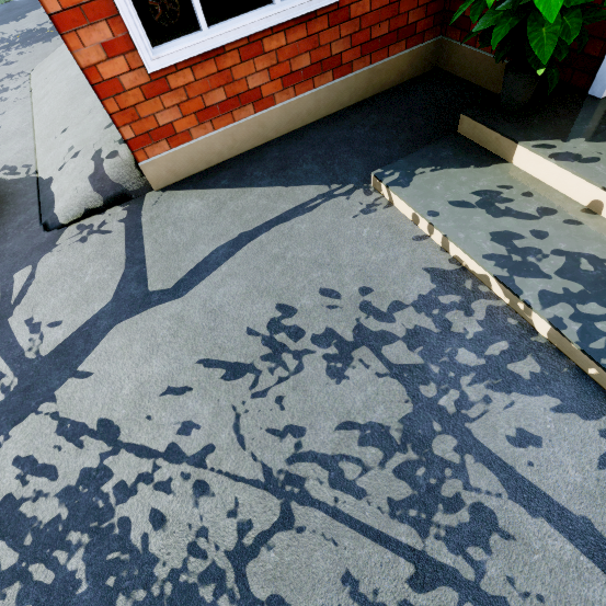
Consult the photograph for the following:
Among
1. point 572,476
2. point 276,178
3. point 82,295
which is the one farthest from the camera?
point 276,178

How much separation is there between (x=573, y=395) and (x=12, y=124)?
806cm

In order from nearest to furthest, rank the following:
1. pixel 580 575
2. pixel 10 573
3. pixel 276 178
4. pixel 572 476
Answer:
pixel 580 575 → pixel 572 476 → pixel 10 573 → pixel 276 178

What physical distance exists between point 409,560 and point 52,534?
81.7 inches

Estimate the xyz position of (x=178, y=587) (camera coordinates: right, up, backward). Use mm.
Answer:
(-661, -1512, -1833)

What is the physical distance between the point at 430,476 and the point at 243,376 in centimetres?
134

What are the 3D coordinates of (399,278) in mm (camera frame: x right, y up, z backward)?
(762, 187, -2756)

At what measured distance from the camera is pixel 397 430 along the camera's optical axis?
82.9 inches

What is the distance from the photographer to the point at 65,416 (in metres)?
2.54

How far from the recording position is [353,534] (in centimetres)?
184

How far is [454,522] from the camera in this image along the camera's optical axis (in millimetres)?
1796

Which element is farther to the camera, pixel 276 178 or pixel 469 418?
pixel 276 178

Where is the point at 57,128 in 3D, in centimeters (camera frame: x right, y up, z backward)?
(-346, 245, -506)

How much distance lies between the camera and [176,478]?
7.09 feet

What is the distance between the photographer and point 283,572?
5.89ft

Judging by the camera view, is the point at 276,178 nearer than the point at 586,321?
No

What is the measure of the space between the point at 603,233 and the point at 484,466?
1.90 meters

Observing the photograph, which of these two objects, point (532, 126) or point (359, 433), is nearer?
point (359, 433)

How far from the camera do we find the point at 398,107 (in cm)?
419

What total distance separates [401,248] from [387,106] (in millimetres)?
2309

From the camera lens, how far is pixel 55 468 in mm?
2329

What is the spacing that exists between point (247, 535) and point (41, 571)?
1.21 metres

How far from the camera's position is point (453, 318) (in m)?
2.48
